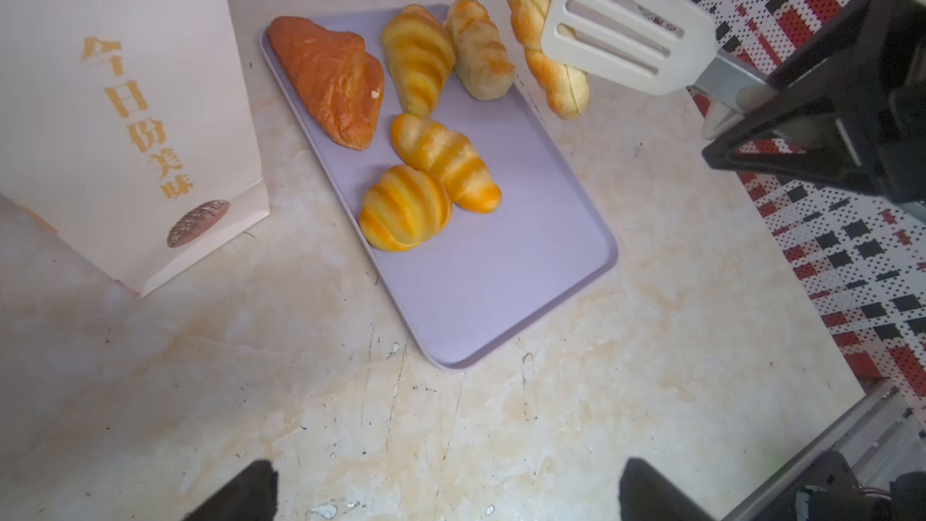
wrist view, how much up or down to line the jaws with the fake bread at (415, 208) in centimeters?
up by 0.3 cm
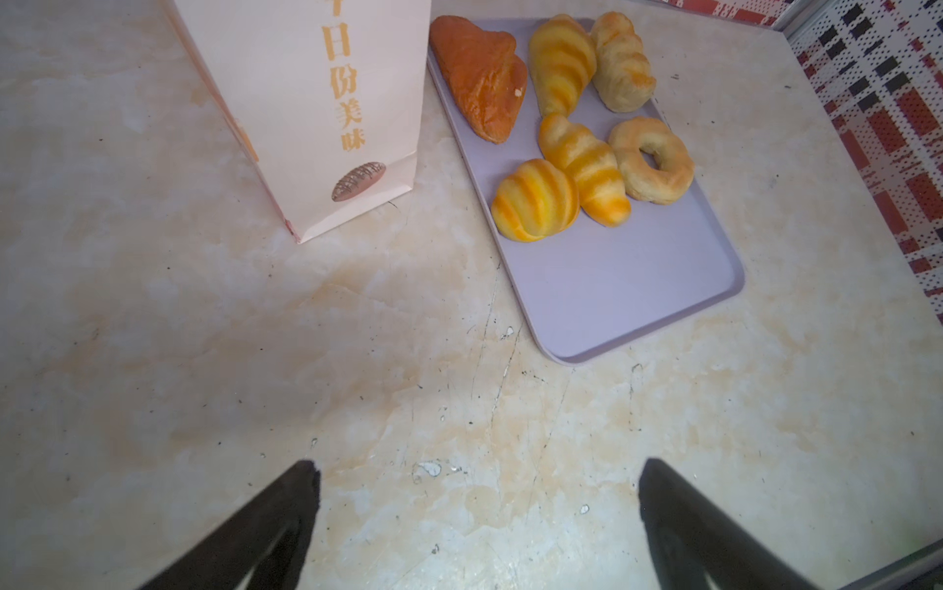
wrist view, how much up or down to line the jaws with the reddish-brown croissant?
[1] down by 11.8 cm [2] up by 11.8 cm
2
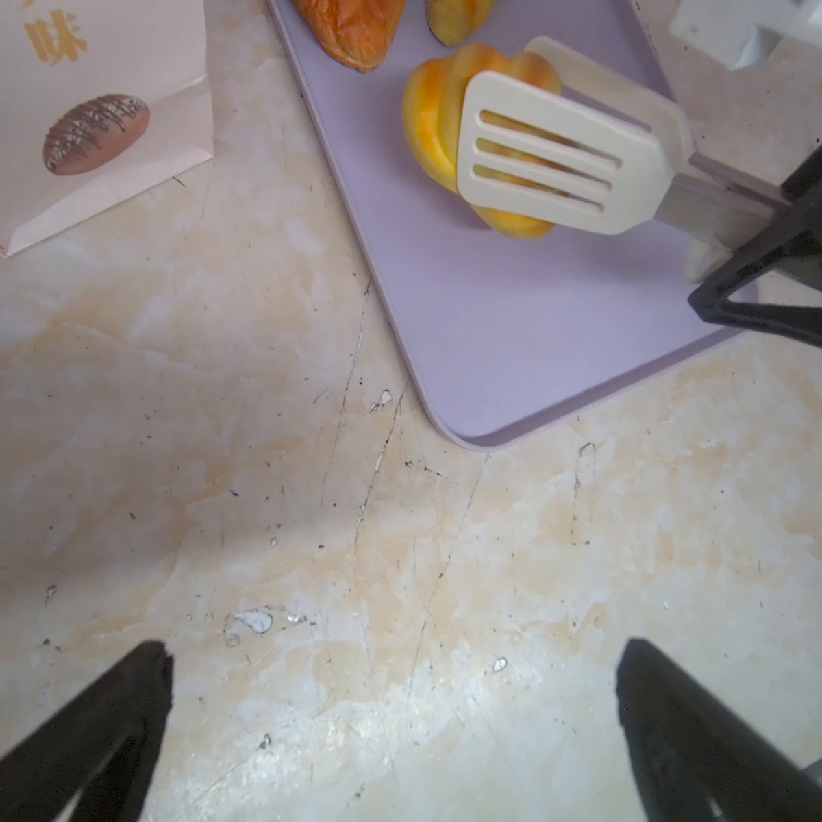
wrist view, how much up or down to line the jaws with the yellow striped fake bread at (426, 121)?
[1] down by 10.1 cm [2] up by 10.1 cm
2
